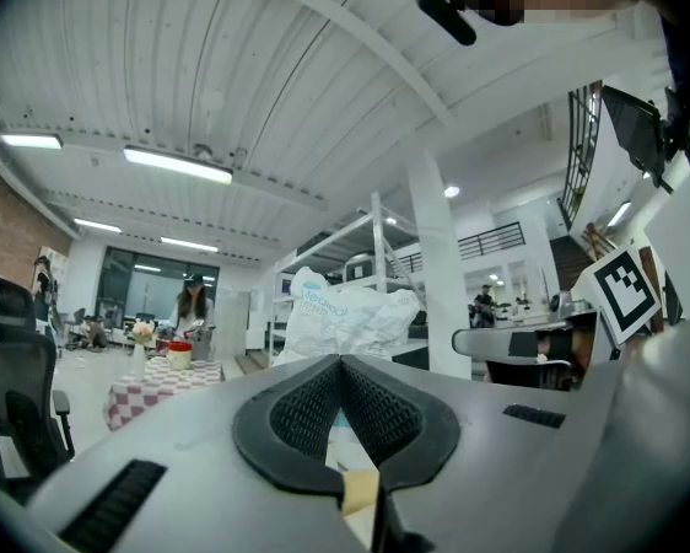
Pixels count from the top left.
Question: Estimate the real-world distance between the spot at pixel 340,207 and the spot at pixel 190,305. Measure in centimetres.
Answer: 219.2 centimetres

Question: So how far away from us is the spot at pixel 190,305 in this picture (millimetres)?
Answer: 1436 millimetres

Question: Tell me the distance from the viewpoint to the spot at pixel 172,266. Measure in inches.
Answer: 152.2 inches

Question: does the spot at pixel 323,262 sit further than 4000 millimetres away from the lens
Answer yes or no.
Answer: no

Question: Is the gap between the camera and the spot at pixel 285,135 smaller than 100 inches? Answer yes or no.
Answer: yes

